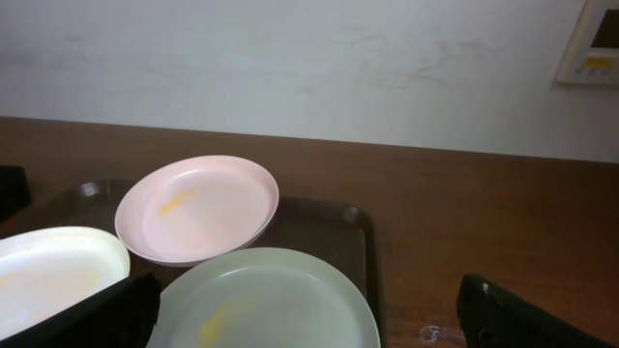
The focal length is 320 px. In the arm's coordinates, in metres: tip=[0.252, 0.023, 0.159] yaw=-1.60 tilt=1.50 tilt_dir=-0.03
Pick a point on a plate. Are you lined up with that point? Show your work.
Plate: pixel (265, 298)
Spot straight below the gripper: below the picture
Offset right in the picture ~ -0.036 m
Offset up in the picture ~ 0.131 m
Picture right, in the arm's axes = (cos(yaw), sin(yaw)) = (cos(-1.60), sin(-1.60)) = (-0.029, -1.000)
Picture up, in the arm's axes = (-sin(yaw), cos(yaw)) = (1.000, -0.029)
Move = offset right * picture right + offset up * picture up = -0.036 * (-0.029, -1.000) + 0.131 * (1.000, -0.029) = (0.132, 0.032) m
New position = tip + move = (0.252, 0.023) + (0.132, 0.032) = (0.384, 0.055) m
Distance to move = sqrt(0.132**2 + 0.032**2) = 0.136 m
Lined up (within 0.02 m)? 0.136 >= 0.02, so no
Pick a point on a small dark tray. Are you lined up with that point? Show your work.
Small dark tray: pixel (323, 228)
Spot straight below the gripper: below the picture
Offset right in the picture ~ 0.022 m
Offset up in the picture ~ 0.239 m
Picture right, in the arm's axes = (cos(yaw), sin(yaw)) = (cos(-1.60), sin(-1.60)) = (-0.029, -1.000)
Picture up, in the arm's axes = (-sin(yaw), cos(yaw)) = (1.000, -0.029)
Move = offset right * picture right + offset up * picture up = 0.022 * (-0.029, -1.000) + 0.239 * (1.000, -0.029) = (0.238, -0.029) m
New position = tip + move = (0.252, 0.023) + (0.238, -0.029) = (0.490, -0.006) m
Distance to move = sqrt(0.238**2 + (-0.029)**2) = 0.240 m
Lined up (within 0.02 m)? 0.240 >= 0.02, so no
